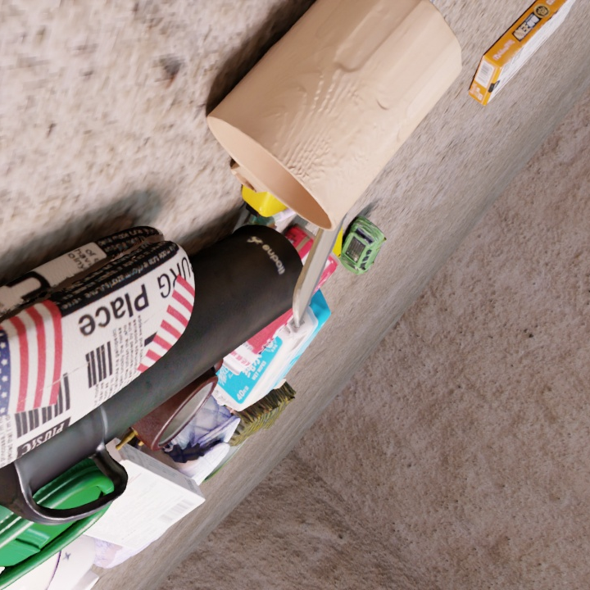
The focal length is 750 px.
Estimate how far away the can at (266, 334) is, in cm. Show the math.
Endpoints: (304, 230), (234, 372)
True span: about 13.7 cm
Span in the image = sqrt((304 - 234)^2 + (372 - 230)^2) = 158 px
Depth = focal length * true span / span in the image = 750 * 13.7 / 158 = 65.0 cm
